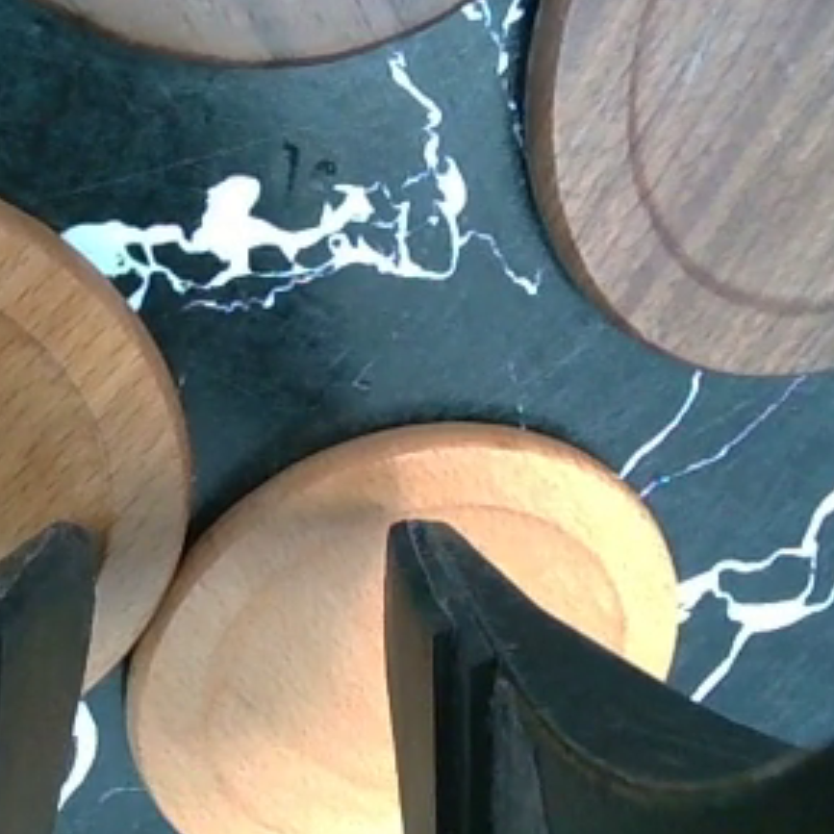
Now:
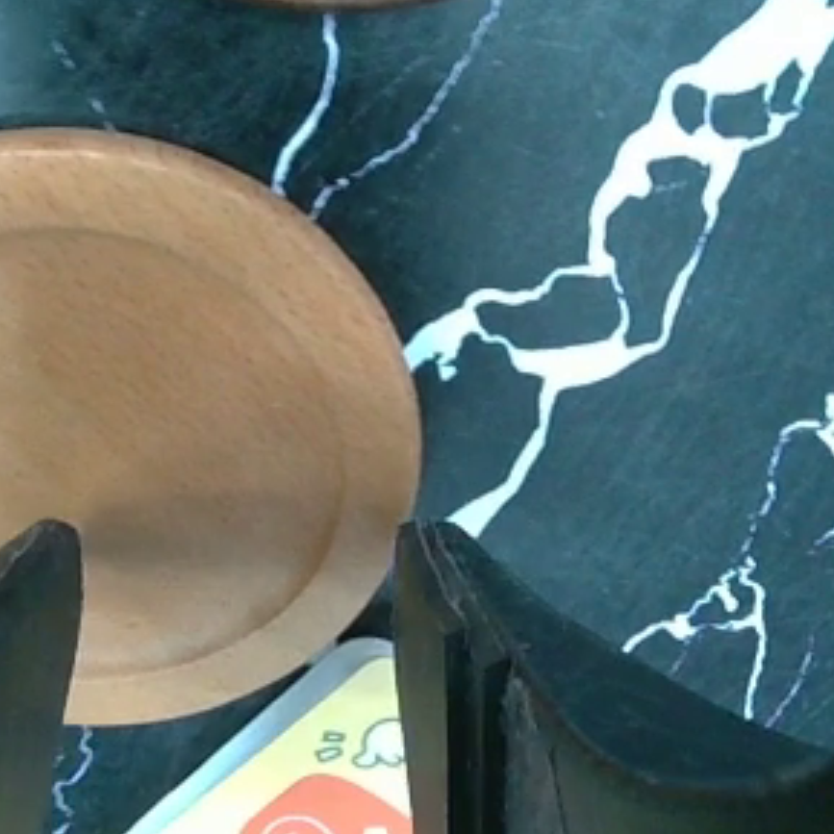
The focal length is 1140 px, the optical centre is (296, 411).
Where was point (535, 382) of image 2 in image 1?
[736, 627]
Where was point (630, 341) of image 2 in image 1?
[808, 602]
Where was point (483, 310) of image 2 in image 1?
[723, 574]
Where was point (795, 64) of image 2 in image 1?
out of view
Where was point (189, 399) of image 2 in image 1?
hidden
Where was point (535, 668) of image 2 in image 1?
on the gripper
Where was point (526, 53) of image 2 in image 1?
[814, 405]
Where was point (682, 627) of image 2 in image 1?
hidden
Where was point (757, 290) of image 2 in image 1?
out of view
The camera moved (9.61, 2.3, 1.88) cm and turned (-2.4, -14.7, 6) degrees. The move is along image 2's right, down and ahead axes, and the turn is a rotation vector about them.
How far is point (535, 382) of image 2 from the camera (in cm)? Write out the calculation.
Same point in image 1: (736, 627)
Lens distortion: small
With the camera's turn undone = (736, 627) rotated by (2.4, 14.7, -6) degrees = (1135, 536)
Disparity in x = 1135 - 535 = 600 px
Pixels from centre = 1135 - 296 = 839 px
Depth = (focal length * move right - pixels from centre * move ahead) / disparity = (1140 * 9.61 - 839 * 1.88) / 600 = (10955.4 - 1577.32) / 600 = 9378.08 / 600 = 15.6 cm
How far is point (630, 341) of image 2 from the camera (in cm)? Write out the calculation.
Same point in image 1: (808, 602)
Lens distortion: small
With the camera's turn undone = (808, 602) rotated by (2.4, 14.7, -6) degrees = (1229, 501)
Disparity in x = 1229 - 630 = 599 px
Pixels from centre = 1229 - 296 = 933 px
Depth = (focal length * move right - pixels from centre * move ahead) / disparity = (1140 * 9.61 - 933 * 1.88) / 599 = (10955.4 - 1754.04) / 599 = 9201.36 / 599 = 15.4 cm
